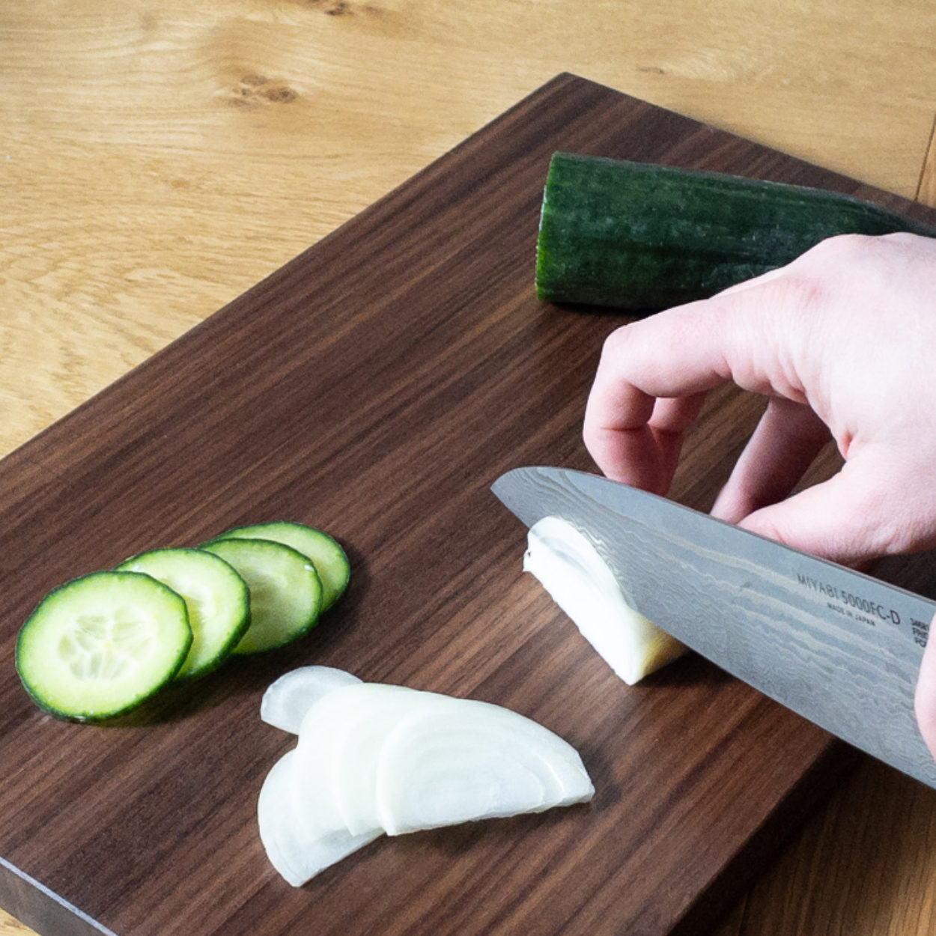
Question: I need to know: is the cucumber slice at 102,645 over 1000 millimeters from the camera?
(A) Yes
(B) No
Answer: B

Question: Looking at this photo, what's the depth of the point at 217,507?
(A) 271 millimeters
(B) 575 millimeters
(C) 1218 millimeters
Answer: B

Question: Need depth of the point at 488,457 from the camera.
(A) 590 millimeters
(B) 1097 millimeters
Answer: A

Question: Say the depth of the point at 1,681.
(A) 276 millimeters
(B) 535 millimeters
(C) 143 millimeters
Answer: B

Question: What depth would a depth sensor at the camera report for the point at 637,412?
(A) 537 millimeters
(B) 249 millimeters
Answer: A

